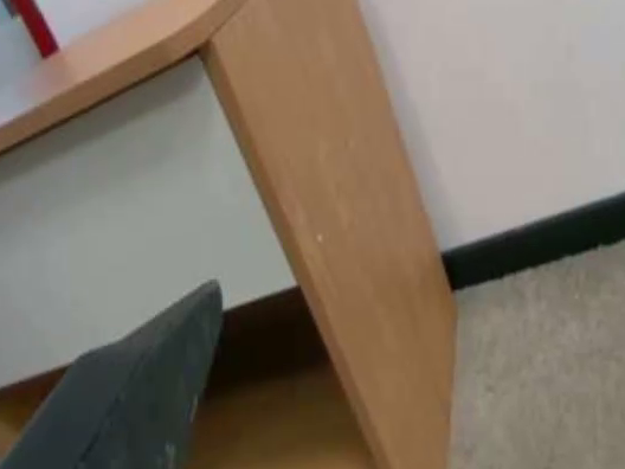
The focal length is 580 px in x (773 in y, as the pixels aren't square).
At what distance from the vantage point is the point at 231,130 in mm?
423

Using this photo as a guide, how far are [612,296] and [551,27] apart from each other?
0.271m

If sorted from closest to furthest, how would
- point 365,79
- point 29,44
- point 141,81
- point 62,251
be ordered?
1. point 141,81
2. point 62,251
3. point 365,79
4. point 29,44

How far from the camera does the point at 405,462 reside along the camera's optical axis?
55.1 cm

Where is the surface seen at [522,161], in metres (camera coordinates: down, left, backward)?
(-0.074, -0.282, -0.740)

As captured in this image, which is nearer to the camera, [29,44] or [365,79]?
[365,79]

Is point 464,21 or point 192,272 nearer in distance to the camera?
point 192,272

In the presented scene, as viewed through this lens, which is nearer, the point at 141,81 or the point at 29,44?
the point at 141,81

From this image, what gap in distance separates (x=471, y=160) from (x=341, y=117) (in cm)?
26.5

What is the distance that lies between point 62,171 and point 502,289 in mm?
579

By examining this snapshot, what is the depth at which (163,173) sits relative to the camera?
457mm

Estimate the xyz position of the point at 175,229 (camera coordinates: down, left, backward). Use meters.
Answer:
(-0.004, 0.104, -0.480)

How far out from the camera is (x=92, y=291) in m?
0.537

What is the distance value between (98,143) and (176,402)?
375 mm

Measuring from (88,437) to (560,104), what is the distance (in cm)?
70.9

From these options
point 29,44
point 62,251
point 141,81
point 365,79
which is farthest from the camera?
point 29,44

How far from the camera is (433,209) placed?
0.808 metres

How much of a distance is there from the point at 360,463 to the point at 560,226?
1.253ft

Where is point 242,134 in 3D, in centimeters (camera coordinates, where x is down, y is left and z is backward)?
(-5.3, 4.7, -42.1)

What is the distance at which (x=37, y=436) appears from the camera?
0.092 m

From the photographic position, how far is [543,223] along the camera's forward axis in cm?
77.5

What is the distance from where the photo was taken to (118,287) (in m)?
0.527

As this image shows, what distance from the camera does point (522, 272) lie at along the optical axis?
0.813 metres
